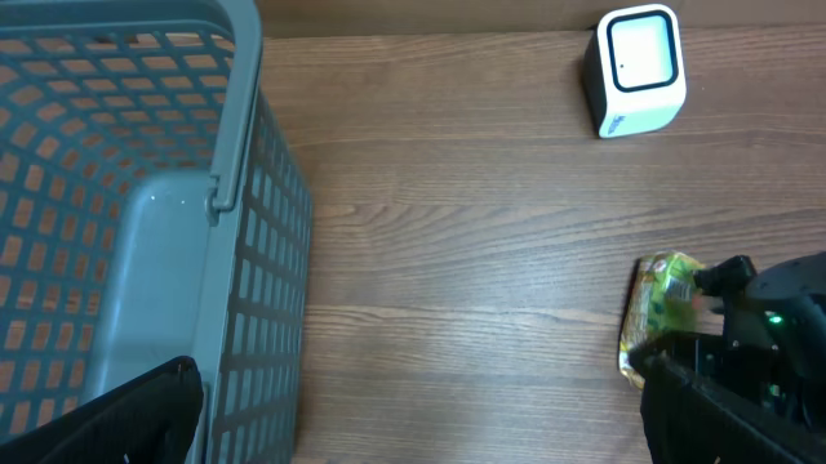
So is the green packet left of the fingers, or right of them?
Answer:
right
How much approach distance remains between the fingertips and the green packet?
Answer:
279 mm
